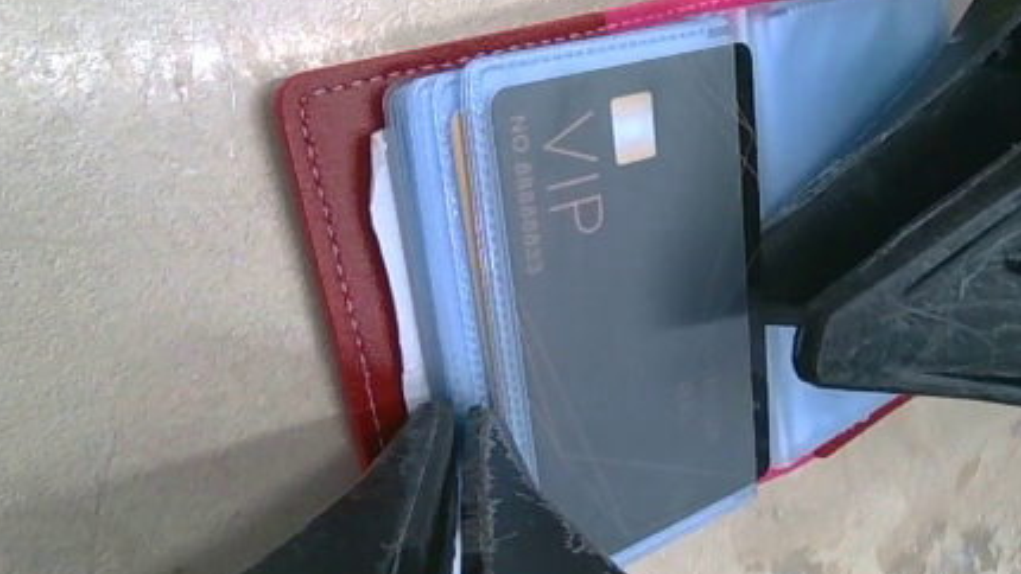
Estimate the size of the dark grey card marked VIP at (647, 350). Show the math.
Actual span ≈ 8.4 cm
Endpoints: (618, 66), (666, 528)
Apparent span = √((666 − 618)² + (528 − 66)²) = 464 px
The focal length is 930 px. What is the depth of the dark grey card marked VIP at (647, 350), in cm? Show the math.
Depth = focal length × actual span ÷ apparent span = 930 × 8.4 ÷ 464 = 16.8 cm
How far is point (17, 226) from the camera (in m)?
0.116
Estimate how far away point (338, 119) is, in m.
0.136
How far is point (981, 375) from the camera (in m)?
0.149
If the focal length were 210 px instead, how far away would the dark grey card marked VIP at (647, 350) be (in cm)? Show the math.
Depth = focal length × actual span ÷ apparent span = 210 × 8.4 ÷ 464 = 3.8 cm
